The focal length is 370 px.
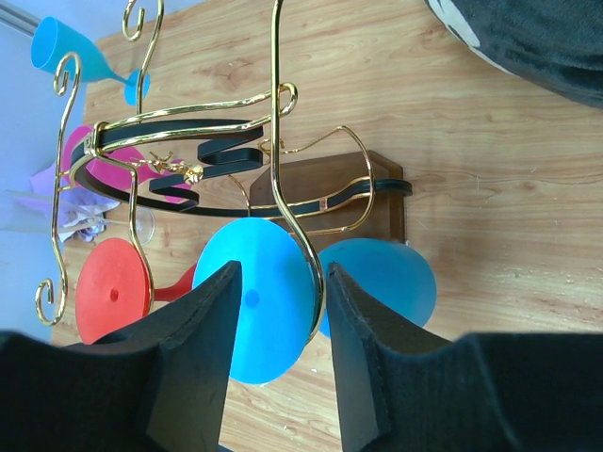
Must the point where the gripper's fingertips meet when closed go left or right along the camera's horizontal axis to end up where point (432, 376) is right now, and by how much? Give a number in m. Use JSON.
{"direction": "right", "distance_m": 0.022}

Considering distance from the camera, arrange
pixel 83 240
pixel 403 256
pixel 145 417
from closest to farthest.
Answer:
pixel 145 417
pixel 403 256
pixel 83 240

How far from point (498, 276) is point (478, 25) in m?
0.231

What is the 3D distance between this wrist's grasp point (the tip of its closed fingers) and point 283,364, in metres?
0.040

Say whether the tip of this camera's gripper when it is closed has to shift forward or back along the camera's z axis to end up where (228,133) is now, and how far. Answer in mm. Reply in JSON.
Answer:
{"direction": "forward", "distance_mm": 66}

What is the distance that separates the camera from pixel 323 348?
450 mm

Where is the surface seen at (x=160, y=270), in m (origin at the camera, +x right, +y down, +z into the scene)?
(-0.232, 0.079, 0.615)

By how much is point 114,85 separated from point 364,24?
1.776 feet

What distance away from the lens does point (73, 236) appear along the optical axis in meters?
0.757

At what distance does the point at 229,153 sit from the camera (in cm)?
26.1

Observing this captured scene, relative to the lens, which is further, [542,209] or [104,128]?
[542,209]

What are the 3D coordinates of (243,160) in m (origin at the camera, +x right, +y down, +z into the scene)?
(-0.039, -0.045, 0.260)

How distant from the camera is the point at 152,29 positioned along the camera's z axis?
0.705 metres

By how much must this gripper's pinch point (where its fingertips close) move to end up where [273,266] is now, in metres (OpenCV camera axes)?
(-0.005, 0.000, 0.014)

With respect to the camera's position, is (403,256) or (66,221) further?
(66,221)

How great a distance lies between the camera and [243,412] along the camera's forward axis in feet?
1.634

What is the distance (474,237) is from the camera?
0.380 metres

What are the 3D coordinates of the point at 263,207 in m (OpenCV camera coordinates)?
(-0.047, -0.021, 0.488)

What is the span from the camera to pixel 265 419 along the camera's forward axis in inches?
18.89

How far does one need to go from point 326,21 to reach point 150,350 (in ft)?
1.773

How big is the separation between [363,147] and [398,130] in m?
0.048

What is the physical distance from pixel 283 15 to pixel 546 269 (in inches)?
19.05

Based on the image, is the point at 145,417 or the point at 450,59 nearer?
the point at 145,417

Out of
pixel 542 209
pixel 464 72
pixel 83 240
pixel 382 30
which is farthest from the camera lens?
pixel 83 240

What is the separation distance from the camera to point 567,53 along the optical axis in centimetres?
23.2

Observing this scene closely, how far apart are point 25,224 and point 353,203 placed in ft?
1.469

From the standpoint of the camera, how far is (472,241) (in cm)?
38.0
